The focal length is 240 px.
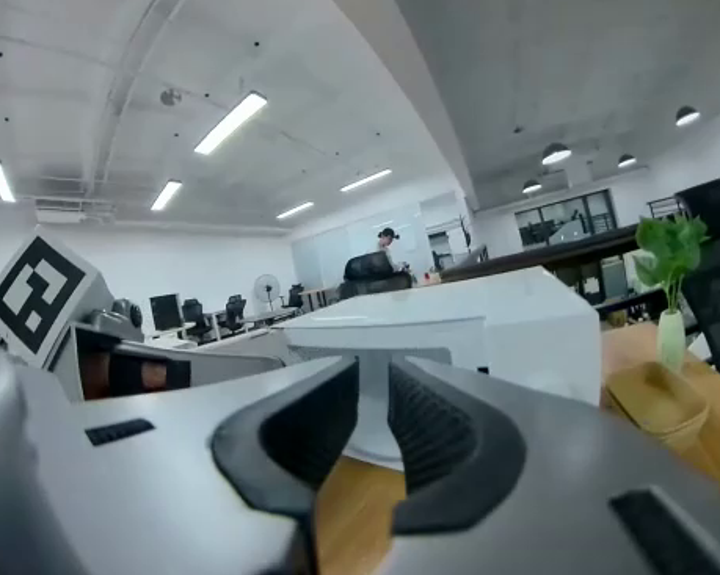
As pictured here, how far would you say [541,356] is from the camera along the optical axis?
16.8 centimetres

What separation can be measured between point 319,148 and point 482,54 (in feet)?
8.20

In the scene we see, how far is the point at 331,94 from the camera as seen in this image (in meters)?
2.15

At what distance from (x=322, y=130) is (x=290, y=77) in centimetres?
97.1

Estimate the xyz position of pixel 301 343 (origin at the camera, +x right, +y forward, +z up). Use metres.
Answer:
(-0.091, 0.376, -0.090)

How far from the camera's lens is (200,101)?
176.9 cm

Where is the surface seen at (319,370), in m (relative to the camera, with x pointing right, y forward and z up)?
(-0.016, 0.093, -0.033)

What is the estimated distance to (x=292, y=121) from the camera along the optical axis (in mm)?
2492

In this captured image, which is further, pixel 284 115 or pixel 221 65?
pixel 284 115

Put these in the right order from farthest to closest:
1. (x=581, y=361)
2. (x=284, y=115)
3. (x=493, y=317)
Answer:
(x=284, y=115) > (x=493, y=317) > (x=581, y=361)

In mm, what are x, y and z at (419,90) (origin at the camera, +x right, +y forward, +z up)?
(379, 1170, 1259)

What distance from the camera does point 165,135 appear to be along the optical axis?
208.6cm

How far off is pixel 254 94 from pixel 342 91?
1.07 m

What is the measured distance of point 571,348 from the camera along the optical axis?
0.502 feet

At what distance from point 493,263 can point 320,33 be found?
2359mm

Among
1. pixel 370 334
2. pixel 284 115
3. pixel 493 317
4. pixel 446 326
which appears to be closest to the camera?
pixel 493 317

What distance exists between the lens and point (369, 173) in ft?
13.26

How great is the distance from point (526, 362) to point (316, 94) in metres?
3.02

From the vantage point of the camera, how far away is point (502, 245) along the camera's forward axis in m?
4.91

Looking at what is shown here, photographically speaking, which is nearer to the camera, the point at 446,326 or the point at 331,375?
the point at 331,375

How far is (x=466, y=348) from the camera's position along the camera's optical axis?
9.33 inches

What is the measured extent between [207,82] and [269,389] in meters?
2.92

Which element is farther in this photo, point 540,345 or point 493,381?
point 540,345
